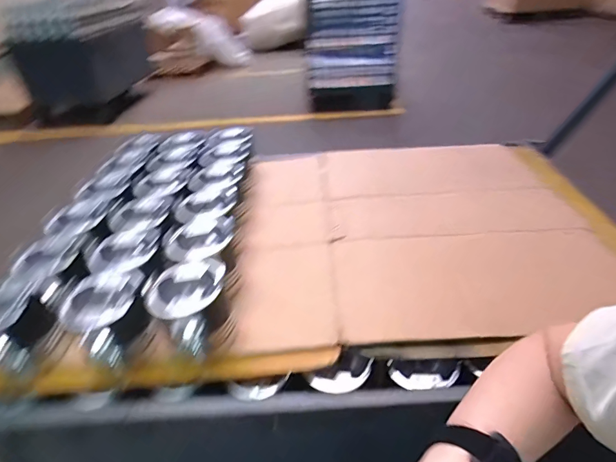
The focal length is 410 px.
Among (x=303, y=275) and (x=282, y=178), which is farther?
(x=282, y=178)

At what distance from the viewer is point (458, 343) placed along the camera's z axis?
55.3 centimetres

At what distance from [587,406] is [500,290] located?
0.438 m

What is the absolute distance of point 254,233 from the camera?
781 millimetres

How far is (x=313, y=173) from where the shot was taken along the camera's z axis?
1030mm

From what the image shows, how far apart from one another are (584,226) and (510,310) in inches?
9.63

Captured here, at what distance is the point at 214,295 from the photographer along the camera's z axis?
0.533 m

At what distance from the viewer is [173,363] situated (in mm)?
554

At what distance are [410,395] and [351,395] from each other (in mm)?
72

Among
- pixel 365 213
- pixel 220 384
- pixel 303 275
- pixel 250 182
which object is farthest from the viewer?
pixel 250 182

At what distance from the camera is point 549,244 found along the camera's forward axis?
0.742 metres

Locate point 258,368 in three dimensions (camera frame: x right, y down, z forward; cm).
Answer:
(-6.6, 18.4, 54.4)

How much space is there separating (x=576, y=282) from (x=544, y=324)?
0.330 feet

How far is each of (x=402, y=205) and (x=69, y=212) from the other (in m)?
0.634

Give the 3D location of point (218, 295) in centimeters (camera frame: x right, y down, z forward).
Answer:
(-11.9, 8.6, 53.8)

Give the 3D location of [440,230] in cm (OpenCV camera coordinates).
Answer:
(24.6, -0.1, 75.5)

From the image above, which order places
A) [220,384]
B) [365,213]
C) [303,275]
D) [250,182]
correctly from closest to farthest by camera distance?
[220,384] → [303,275] → [365,213] → [250,182]

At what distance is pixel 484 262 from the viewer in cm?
72.8

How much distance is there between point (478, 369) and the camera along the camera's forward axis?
546mm

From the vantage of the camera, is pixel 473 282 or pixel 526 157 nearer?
pixel 473 282

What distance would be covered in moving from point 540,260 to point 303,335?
44.8 centimetres

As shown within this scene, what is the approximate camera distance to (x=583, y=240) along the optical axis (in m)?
0.745

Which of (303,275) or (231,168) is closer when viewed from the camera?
(303,275)
